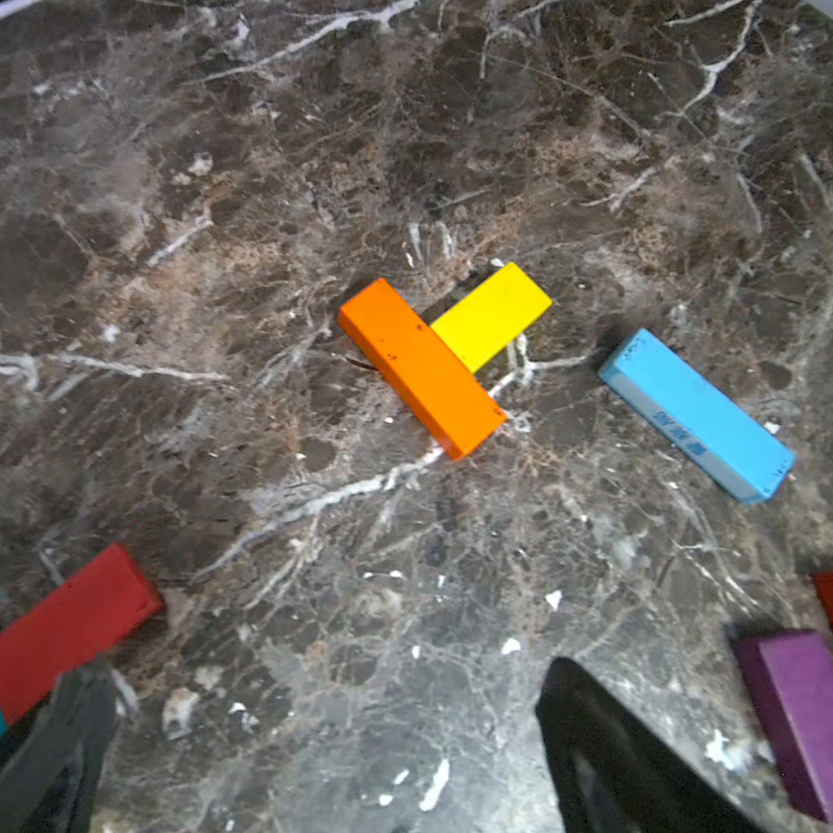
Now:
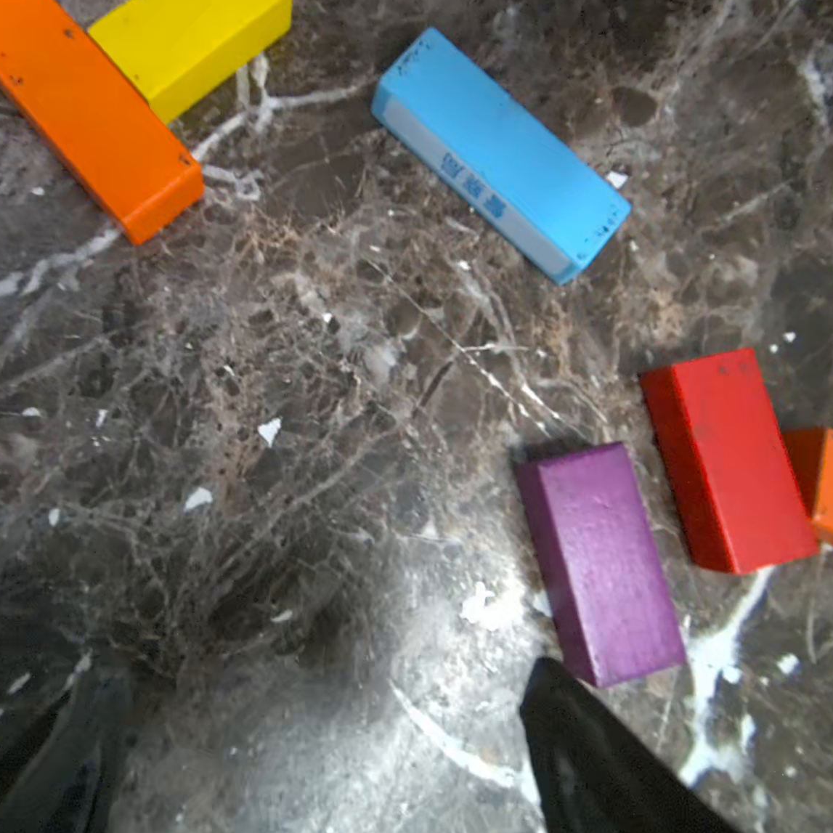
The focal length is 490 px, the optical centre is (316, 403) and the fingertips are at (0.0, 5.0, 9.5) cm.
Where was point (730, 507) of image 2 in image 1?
out of view
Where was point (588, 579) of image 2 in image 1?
[808, 736]
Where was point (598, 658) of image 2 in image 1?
[826, 800]
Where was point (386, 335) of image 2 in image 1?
[626, 533]
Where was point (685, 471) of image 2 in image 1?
out of view
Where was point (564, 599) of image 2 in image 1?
[789, 750]
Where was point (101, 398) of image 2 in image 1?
[440, 567]
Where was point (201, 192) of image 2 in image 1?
[496, 427]
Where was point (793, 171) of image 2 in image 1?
out of view
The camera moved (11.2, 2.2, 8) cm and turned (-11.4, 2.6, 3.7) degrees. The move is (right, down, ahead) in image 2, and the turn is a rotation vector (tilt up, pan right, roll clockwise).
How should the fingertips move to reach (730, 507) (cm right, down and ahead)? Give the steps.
Same point in image 1: out of view, so can't triangulate
Depth ≈ 14.5 cm
Right of the camera ≈ 12.3 cm
Down from the camera ≈ 2.9 cm
Offset = (right, down, depth) − fingertips = (12.3, 2.9, 14.5) − (0.0, 5.0, 9.5) = (12.3, -2.1, 5.0) cm
Between the fingers? no
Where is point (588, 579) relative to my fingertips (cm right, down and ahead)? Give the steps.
Same point in image 1: (808, 736)
Lens distortion: small
With the camera's turn undone = (808, 736) rotated by (11.4, -2.6, -3.7) degrees = (737, 573)
Disparity in x = 737 − 588 = 149 px
Pixels from centre = 737 − 316 = 421 px
Depth = (focal length × move right − pixels from centre × move ahead) / disparity = (490 × 11.2 − 421 × 8) / 149 = (5488 − 3368) / 149 = 2120 / 149 = 14.2 cm
Right of the camera ≈ 7.9 cm
Down from the camera ≈ 4.8 cm
Offset = (right, down, depth) − fingertips = (7.9, 4.8, 14.2) − (0.0, 5.0, 9.5) = (7.9, -0.2, 4.7) cm
Between the fingers? no
